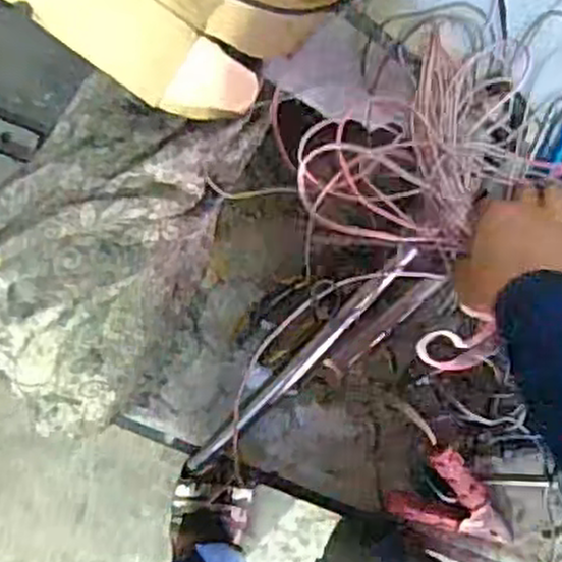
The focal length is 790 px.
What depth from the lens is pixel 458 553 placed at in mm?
711

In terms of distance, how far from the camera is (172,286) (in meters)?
0.671

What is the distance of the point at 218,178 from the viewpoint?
26.52 inches

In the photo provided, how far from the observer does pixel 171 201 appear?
0.628 metres

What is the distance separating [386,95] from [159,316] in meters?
0.264

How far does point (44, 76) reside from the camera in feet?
2.385

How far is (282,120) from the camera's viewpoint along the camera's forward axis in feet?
2.270

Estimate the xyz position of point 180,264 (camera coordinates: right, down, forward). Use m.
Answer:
(-0.083, -0.014, 0.673)

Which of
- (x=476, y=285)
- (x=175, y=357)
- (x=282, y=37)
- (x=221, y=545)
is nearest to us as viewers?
(x=476, y=285)

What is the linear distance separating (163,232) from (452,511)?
0.349 m

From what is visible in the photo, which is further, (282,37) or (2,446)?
(2,446)

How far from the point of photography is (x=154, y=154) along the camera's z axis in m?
0.623

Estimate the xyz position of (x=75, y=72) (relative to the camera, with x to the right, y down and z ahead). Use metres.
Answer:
(-0.183, -0.187, 0.733)

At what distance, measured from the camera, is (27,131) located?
2.466 feet

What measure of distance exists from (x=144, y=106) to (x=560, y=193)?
0.342 m

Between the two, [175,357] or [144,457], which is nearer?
[175,357]

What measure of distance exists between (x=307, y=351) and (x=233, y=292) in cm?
9.1

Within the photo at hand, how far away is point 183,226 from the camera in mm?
645

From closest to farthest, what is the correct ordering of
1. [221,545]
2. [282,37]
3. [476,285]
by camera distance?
[476,285], [282,37], [221,545]

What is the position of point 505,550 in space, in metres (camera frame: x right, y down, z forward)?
(0.207, 0.248, 0.716)

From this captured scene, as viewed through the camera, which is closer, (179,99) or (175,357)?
(179,99)

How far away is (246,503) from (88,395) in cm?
65.2

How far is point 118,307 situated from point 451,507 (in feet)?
1.102
